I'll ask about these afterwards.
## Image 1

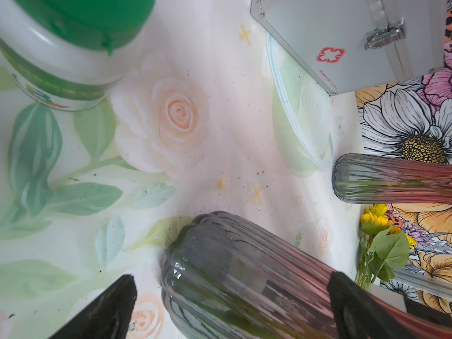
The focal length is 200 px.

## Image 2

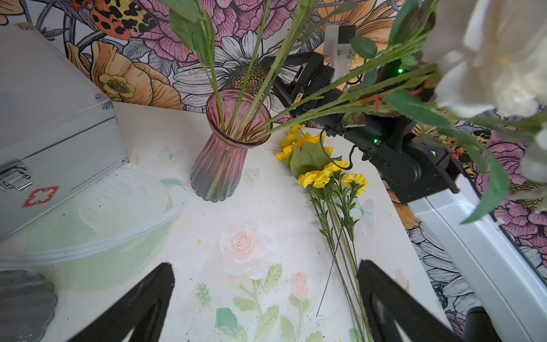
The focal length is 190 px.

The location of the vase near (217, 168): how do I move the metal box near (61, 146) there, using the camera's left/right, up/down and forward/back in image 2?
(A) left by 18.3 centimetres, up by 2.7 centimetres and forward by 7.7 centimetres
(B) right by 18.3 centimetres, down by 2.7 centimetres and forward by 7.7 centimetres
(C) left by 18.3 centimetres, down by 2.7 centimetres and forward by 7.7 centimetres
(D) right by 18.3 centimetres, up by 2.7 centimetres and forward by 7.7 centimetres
(B)
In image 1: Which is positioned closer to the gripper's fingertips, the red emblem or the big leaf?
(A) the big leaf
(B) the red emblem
(A)
